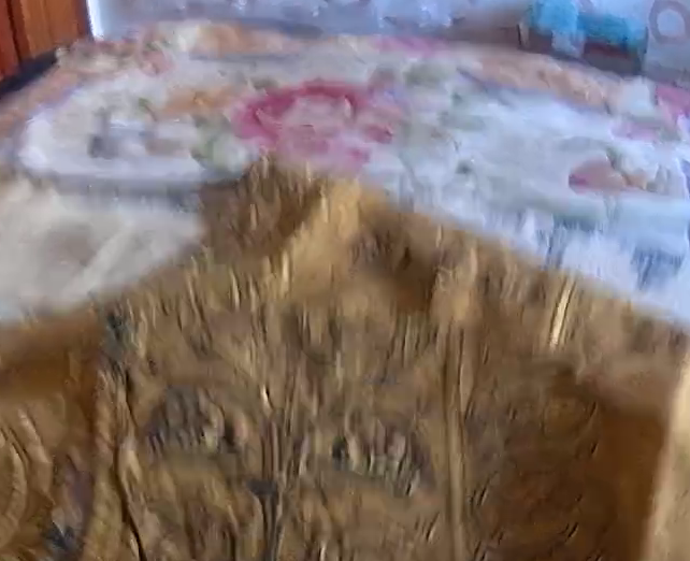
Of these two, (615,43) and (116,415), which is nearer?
(116,415)

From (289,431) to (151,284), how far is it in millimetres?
82

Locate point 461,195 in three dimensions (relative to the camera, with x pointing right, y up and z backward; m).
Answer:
(0.141, 0.108, -0.806)

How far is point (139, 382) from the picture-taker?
164mm

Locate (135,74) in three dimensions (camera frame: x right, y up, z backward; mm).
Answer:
(-384, 397, -1155)

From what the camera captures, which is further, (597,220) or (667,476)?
(597,220)

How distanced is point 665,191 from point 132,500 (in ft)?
2.833

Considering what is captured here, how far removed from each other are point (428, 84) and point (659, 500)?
1031mm

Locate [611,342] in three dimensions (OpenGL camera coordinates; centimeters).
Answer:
(8.1, -1.7, -19.0)

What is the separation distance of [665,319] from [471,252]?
0.227ft

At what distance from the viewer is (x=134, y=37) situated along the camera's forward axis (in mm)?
1281

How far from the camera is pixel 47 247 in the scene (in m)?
0.240

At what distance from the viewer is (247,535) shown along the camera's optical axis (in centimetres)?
13.7

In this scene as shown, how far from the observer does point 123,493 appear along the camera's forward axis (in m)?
0.145

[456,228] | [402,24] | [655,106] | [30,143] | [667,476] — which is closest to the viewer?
[667,476]

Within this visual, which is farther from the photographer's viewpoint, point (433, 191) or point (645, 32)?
point (645, 32)

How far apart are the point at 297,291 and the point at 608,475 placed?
0.356 ft

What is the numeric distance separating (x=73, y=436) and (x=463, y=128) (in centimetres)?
88.9

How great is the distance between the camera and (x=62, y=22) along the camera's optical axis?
6.515ft

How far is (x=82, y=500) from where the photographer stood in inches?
5.66

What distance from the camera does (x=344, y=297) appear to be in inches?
8.06

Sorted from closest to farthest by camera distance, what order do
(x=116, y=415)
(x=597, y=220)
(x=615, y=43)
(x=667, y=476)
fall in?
1. (x=667, y=476)
2. (x=116, y=415)
3. (x=597, y=220)
4. (x=615, y=43)

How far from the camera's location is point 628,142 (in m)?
0.950
